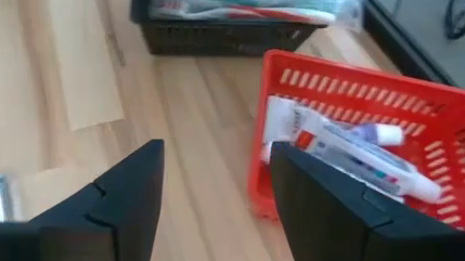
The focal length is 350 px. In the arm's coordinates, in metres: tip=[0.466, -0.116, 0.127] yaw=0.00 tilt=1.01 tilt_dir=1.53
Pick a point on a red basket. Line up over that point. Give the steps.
Red basket: at (452, 148)
Spot straight below the gripper: (193, 255)
Offset right in the image ~ 0.180 m
Offset up in the image ~ 0.065 m
Image right, in the arm's axes = (cos(yaw), sin(yaw)) = (cos(0.00), sin(0.00)) = (1.000, 0.000)
Image up, in the arm's axes = (-sin(yaw), cos(yaw)) = (0.000, 1.000)
Move = offset right * image right + offset up * image up = 0.180 * (1.000, 0.000) + 0.065 * (0.000, 1.000) = (0.180, 0.065) m
New position = tip + move = (0.466, -0.116) + (0.180, 0.065) = (0.646, -0.051) m
Distance to move = sqrt(0.180**2 + 0.065**2) = 0.191 m
Lined up to begin with (within 0.02 m)? 0.191 >= 0.02, so no
